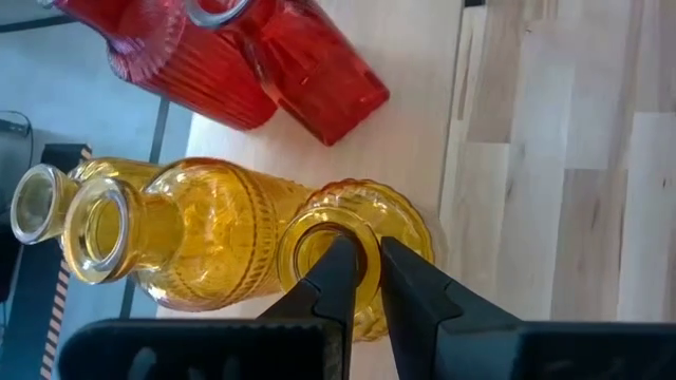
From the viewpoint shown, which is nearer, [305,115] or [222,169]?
[222,169]

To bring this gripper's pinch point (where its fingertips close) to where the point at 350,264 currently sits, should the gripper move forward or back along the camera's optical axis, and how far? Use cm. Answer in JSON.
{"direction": "back", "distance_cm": 2.5}

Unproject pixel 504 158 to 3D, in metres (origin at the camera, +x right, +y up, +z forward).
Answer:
(0.150, 0.032, 0.312)

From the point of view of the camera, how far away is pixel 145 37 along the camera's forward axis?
0.160 m

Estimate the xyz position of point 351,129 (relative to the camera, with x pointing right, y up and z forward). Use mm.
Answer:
(7, 40, 213)

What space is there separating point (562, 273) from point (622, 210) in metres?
0.069

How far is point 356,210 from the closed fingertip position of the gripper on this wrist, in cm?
1.6

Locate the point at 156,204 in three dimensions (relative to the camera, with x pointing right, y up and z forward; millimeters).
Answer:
(-63, -4, 116)

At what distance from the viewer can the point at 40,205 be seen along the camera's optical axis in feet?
0.492

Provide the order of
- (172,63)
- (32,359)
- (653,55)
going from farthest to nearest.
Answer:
(32,359)
(653,55)
(172,63)

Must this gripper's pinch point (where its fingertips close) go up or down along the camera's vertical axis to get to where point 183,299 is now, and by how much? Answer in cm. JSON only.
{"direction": "down", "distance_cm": 2.0}

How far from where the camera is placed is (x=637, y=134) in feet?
0.901

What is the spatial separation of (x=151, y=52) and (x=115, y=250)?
0.343ft

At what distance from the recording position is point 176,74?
17.1 centimetres

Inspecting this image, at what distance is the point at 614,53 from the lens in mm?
288

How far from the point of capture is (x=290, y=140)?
0.232m

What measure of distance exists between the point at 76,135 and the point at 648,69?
2.673 meters

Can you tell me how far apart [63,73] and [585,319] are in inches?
119.02

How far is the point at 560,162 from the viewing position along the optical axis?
0.294 meters

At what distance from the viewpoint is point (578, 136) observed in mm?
291

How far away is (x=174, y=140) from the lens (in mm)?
1767

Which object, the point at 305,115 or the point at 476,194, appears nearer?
the point at 305,115

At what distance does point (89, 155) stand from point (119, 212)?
239.8 centimetres

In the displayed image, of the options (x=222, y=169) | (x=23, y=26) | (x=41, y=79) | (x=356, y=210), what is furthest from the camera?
(x=23, y=26)

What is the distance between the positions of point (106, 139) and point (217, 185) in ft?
7.608

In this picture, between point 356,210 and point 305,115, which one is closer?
point 356,210

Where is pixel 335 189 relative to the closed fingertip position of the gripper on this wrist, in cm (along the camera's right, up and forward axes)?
(-1.2, 2.1, 1.7)
